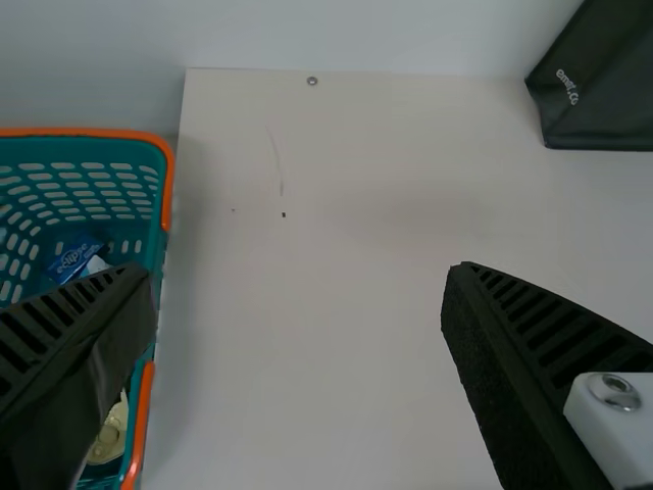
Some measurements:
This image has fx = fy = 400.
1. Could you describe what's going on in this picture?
Two dark, ribbed gripper fingers reach in over a mostly bare, pale surface. On the left is a plastic container with an orange rim and a few items inside, and a dark object with pale lettering sits in the top right corner.
2. Looking at this photo, what's the depth of the basket located at (161,195)? Reply in plain English.
Somewhere near 38.9 cm.
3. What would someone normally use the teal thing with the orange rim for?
It's normally used for holding and carrying things, such as shopping or household items.
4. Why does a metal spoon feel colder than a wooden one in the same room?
Metal conducts heat away from your hand faster than wood does, so it feels colder even at the same temperature.
5. Depth check: which is nearer the camera, point (356,429) or point (271,195)? Reply in plain English.
Point (356,429) is nearer.
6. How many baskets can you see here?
There is one basket.
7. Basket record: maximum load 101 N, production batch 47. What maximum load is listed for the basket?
The listed maximum load is 101 N.
